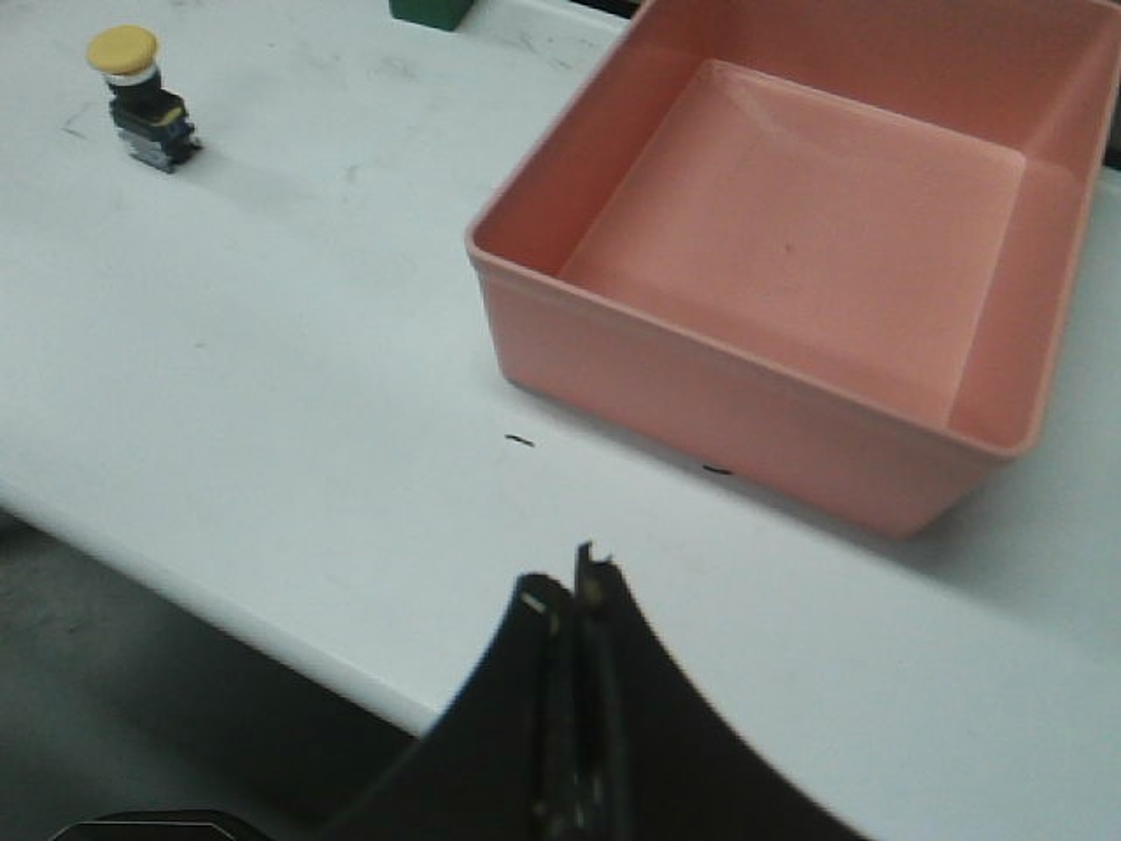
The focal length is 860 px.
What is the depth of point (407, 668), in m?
0.36
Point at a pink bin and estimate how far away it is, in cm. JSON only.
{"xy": [783, 249], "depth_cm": 49.4}
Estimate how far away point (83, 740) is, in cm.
105.7
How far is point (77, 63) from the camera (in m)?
0.58
